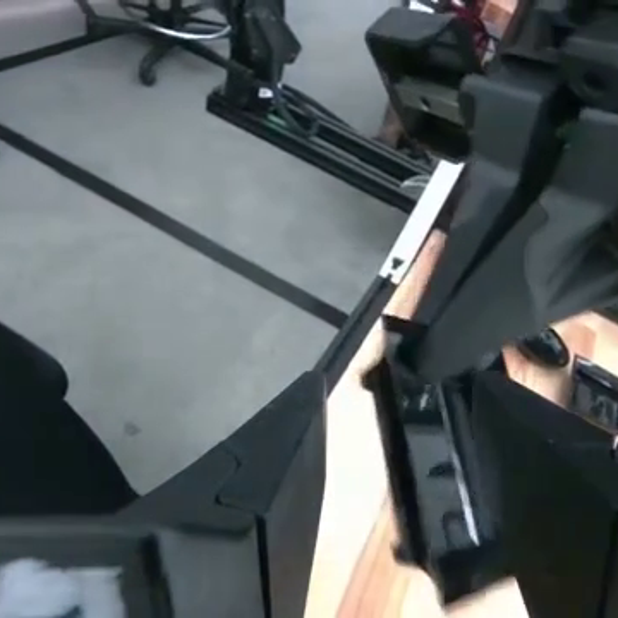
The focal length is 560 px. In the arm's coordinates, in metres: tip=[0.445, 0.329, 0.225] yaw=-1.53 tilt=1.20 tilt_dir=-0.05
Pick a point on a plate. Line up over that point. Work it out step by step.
Plate: at (431, 481)
Going straight down, the gripper lands at: (382, 467)
Gap right in the image ≈ 0.011 m
Gap up in the image ≈ -0.003 m
Image right, in the arm's axes = (cos(yaw), sin(yaw)) = (cos(-1.53), sin(-1.53)) = (0.041, -0.999)
Image up, in the arm's axes = (-sin(yaw), cos(yaw)) = (0.999, 0.041)
Move = gap right × image right + gap up × image up = 0.011 × (0.041, -0.999) + (-0.003) × (0.999, 0.041) = (-0.003, -0.011) m
New position = tip + move = (0.445, 0.329) + (-0.003, -0.011) = (0.442, 0.318) m
Distance to move = √((-0.003)² + (-0.011)²) = 0.011 m
Lined up already (within 0.02 m)? 0.011 < 0.02, so yes
